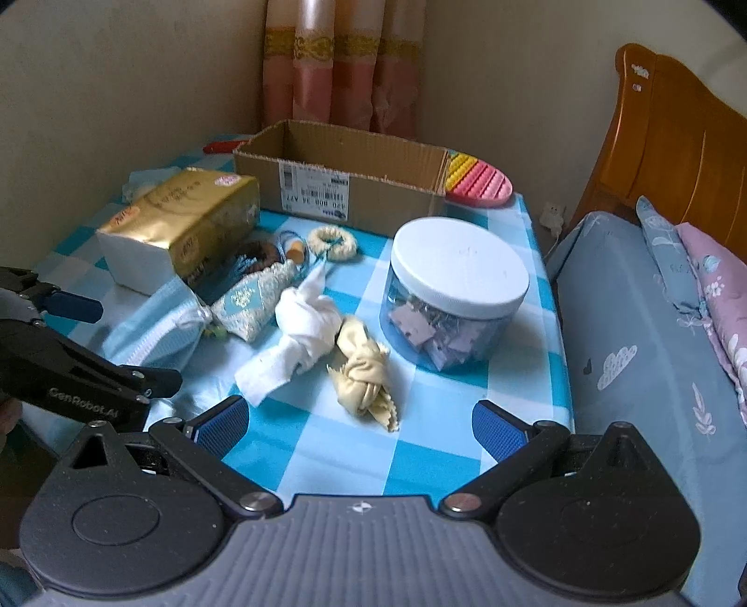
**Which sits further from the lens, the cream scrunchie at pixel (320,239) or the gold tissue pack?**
the cream scrunchie

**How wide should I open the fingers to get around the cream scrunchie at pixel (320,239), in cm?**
5.0 centimeters

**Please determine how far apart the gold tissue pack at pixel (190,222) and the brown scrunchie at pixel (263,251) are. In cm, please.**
7.9 centimeters

